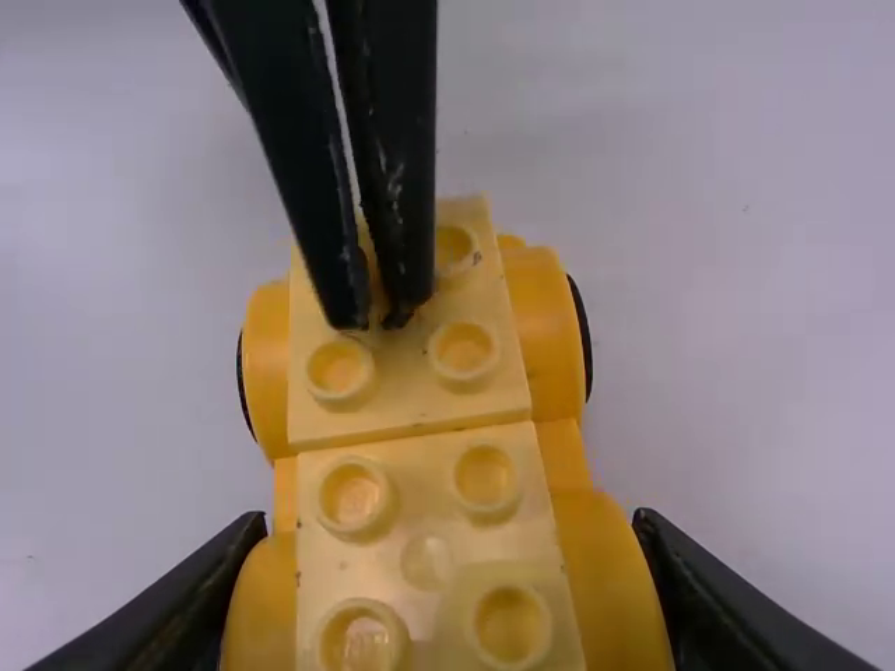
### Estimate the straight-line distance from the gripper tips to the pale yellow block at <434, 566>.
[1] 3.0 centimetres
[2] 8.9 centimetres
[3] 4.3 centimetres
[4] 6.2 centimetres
[1]

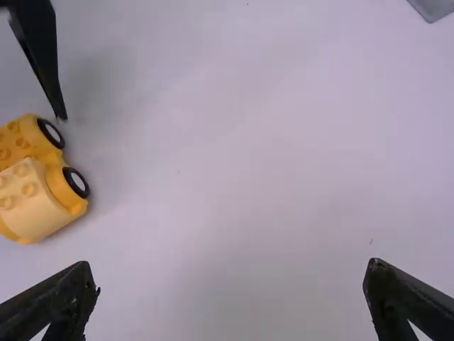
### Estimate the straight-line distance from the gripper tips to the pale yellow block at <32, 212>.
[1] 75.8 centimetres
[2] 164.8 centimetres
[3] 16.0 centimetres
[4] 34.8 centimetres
[3]

